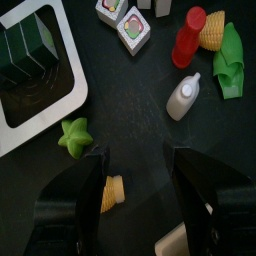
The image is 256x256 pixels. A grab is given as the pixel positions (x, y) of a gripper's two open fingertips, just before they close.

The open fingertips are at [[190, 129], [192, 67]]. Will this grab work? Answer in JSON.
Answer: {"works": true}

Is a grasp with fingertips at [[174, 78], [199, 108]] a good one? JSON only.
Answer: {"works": true}

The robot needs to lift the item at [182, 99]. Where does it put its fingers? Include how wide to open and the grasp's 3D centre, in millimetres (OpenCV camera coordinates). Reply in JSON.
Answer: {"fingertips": [[171, 80], [197, 114]], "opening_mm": 46, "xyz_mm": [71, -33, 200]}

